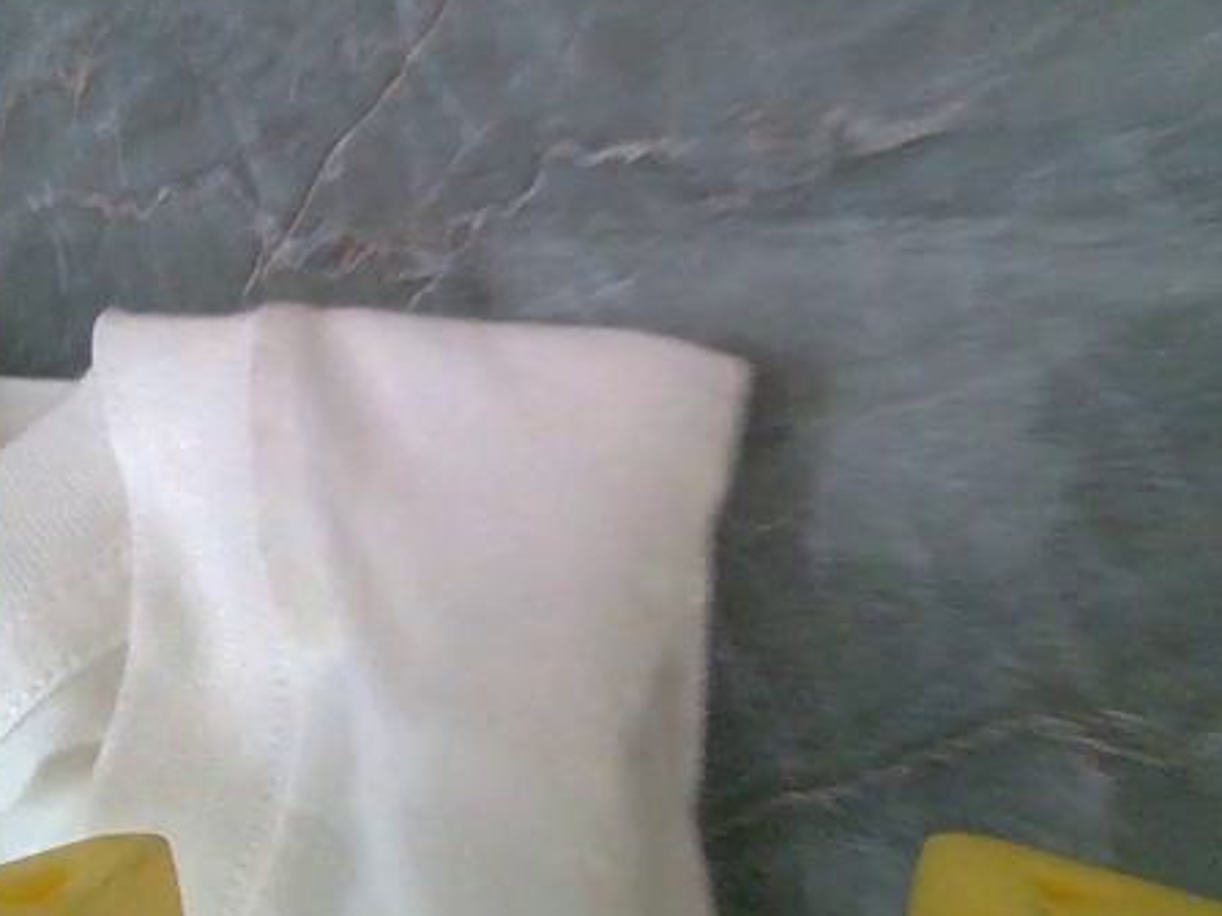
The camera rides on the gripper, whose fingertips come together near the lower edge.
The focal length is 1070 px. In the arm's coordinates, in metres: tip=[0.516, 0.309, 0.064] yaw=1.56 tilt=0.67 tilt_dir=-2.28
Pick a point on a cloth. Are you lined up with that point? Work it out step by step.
Cloth: pixel (321, 600)
Going straight down, the gripper lands at: (664, 804)
Error right in the picture ≈ -0.035 m
Error up in the picture ≈ 0.021 m
Picture right, in the arm's axes = (cos(yaw), sin(yaw)) = (cos(1.56), sin(1.56)) = (0.011, 1.000)
Picture up, in the arm's axes = (-sin(yaw), cos(yaw)) = (-1.000, 0.011)
Move = error right × picture right + error up × picture up = -0.035 × (0.011, 1.000) + 0.021 × (-1.000, 0.011) = (-0.021, -0.035) m
New position = tip + move = (0.516, 0.309) + (-0.021, -0.035) = (0.495, 0.274) m
Distance to move = √((-0.021)² + (-0.035)²) = 0.041 m
Lined up (within 0.02 m)? 0.041 ≥ 0.02, so no
